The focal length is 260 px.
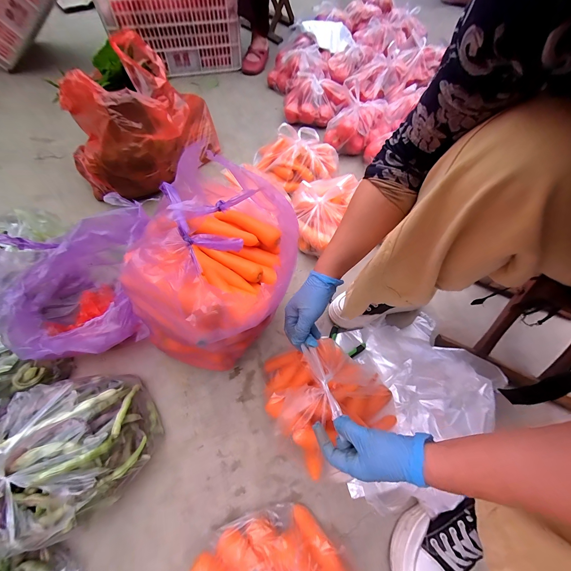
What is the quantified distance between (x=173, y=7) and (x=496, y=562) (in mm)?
1499

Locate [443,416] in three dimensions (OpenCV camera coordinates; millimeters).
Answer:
(311, 258, 511)

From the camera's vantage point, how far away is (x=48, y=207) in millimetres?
708

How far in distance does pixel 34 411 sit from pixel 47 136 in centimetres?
95.3

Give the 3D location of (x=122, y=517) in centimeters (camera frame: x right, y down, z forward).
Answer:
(-27.5, 39.1, 43.3)

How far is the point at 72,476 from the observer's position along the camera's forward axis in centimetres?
36.1

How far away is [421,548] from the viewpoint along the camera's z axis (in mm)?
412

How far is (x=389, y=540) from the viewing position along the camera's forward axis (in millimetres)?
456

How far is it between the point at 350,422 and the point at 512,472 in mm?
160

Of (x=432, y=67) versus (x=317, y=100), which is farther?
(x=432, y=67)

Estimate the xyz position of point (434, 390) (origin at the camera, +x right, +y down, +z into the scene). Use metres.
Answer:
(0.298, 0.211, 0.519)

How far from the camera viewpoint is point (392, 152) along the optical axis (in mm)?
346

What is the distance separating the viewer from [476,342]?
62.4 cm

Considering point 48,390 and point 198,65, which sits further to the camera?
point 198,65

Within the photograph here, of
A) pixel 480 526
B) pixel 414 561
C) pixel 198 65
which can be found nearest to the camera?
pixel 480 526

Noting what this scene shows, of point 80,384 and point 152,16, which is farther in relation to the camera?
point 152,16

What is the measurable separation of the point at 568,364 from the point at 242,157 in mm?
1039

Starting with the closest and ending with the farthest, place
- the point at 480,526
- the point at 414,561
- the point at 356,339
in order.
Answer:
the point at 480,526 → the point at 414,561 → the point at 356,339

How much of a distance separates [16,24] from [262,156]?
3.711 ft

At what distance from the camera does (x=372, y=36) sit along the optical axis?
109.3 cm

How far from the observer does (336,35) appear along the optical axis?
1080 millimetres

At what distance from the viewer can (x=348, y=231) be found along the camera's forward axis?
1.309 feet

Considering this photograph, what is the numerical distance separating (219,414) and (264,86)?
1202 millimetres
